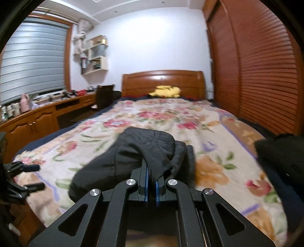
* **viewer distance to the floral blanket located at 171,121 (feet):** 2.7
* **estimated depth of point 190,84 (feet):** 5.7
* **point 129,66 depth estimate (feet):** 6.3
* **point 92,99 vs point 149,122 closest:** point 149,122
